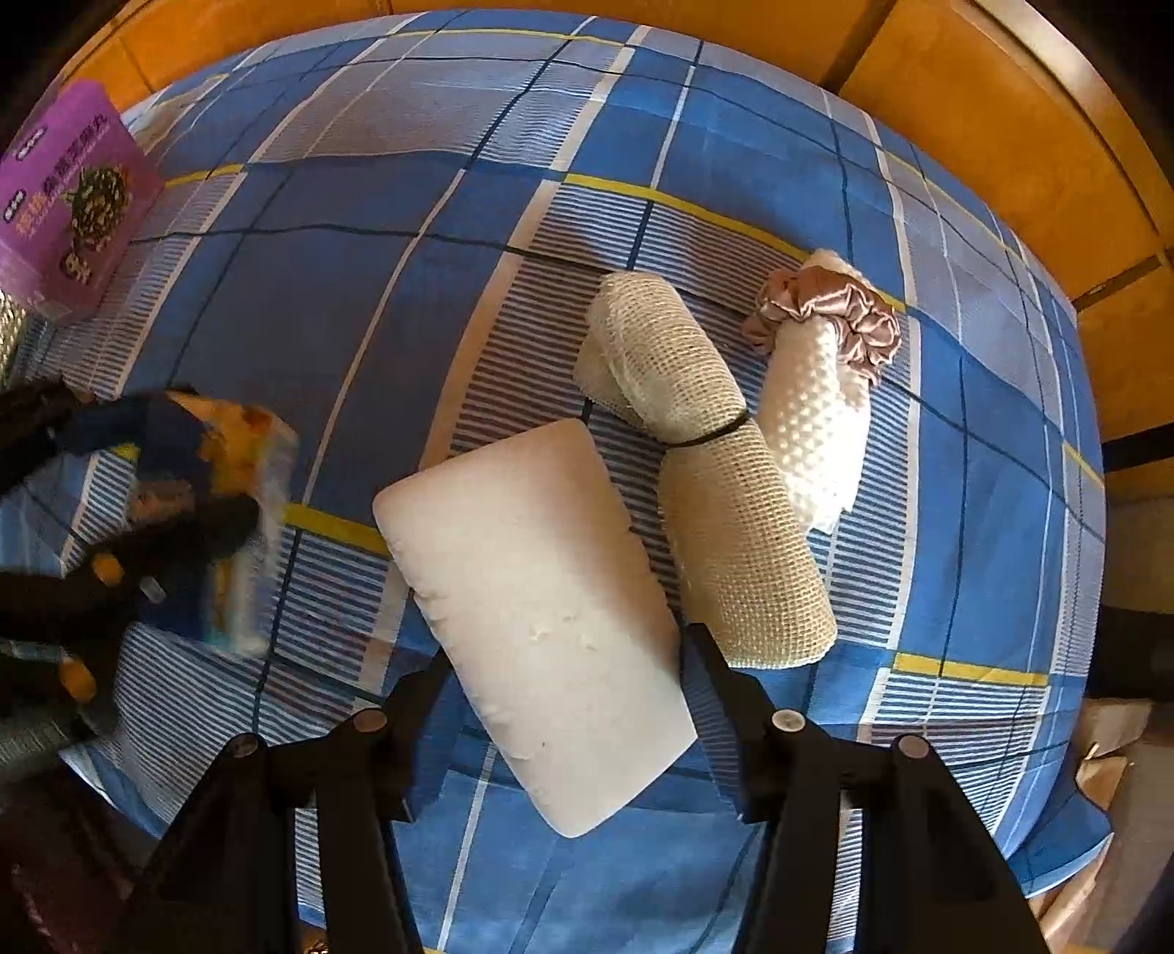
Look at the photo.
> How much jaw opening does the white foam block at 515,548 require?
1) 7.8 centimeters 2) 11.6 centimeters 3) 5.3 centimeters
3
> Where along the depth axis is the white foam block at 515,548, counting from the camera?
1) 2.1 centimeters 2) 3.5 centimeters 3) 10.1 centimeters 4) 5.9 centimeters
3
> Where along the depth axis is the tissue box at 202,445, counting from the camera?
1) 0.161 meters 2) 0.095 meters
2
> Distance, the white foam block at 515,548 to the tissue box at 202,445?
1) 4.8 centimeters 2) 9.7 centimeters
2
